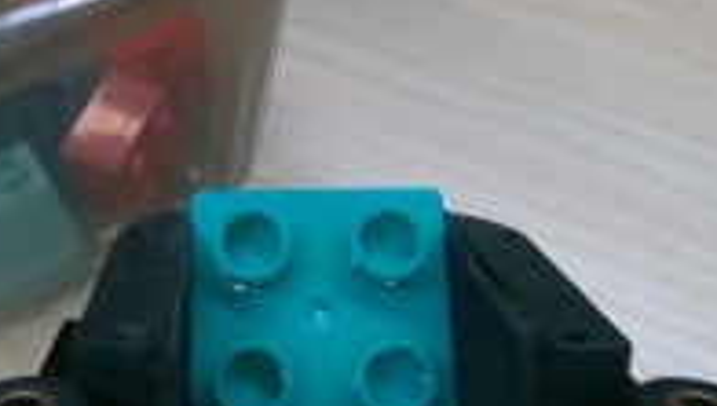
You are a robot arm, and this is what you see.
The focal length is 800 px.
camera range to the teal four-stud brick at (320, 320): 95 mm
camera range to the spot at pixel (660, 78): 298 mm
camera range to the spot at pixel (342, 334): 95 mm
camera range to the spot at pixel (71, 140): 166 mm
camera range to the spot at pixel (598, 27): 307 mm
camera range to the spot at pixel (612, 371): 74 mm
